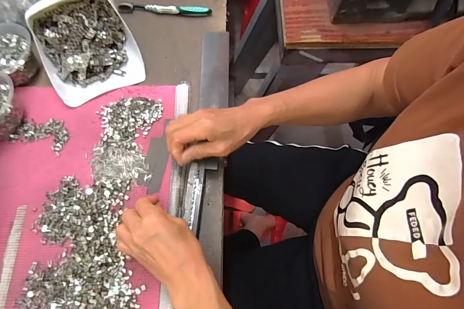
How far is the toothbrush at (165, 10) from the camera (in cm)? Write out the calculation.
Edges: (117, 8), (212, 12)
Actual size parallel to the image plane: about 18.5 cm
Size in the image = sqrt((212 - 117)^2 + (12 - 8)^2) = 95 px
Focal length: about 270 px
Depth = focal length * actual size / size in the image = 270 * 18.5 / 95 = 52.6 cm
